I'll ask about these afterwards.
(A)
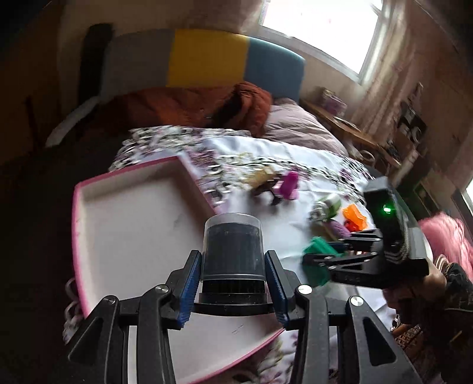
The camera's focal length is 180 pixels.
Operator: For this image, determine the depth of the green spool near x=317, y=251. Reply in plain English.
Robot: The green spool near x=317, y=251 has a depth from the camera of 23.1 centimeters.
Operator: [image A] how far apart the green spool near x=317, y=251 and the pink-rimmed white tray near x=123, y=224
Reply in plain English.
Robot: The pink-rimmed white tray near x=123, y=224 lies at a distance from the green spool near x=317, y=251 of about 27.5 centimeters.
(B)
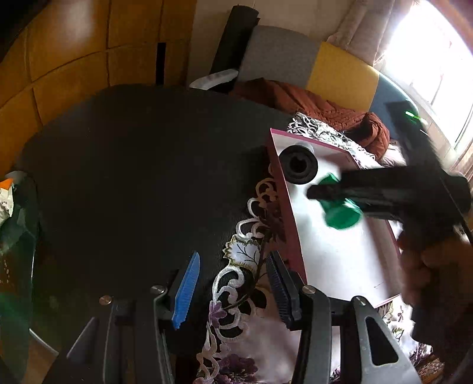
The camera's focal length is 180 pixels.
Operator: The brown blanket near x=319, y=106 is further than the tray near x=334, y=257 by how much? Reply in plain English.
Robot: The brown blanket near x=319, y=106 is farther from the camera than the tray near x=334, y=257 by 47.3 centimeters.
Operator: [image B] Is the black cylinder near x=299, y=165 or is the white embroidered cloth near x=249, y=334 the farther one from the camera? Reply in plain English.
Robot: Of the black cylinder near x=299, y=165 and the white embroidered cloth near x=249, y=334, the one sitting further away is the black cylinder.
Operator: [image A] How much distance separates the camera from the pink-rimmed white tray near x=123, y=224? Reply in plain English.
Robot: The range from the camera to the pink-rimmed white tray near x=123, y=224 is 22.1 centimeters.
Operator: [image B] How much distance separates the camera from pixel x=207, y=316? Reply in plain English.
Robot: The photo places pixel x=207, y=316 at a depth of 14.0 centimeters.
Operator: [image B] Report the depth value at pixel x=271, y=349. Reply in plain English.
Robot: From where the picture was taken, pixel x=271, y=349 is about 12.7 centimeters away.
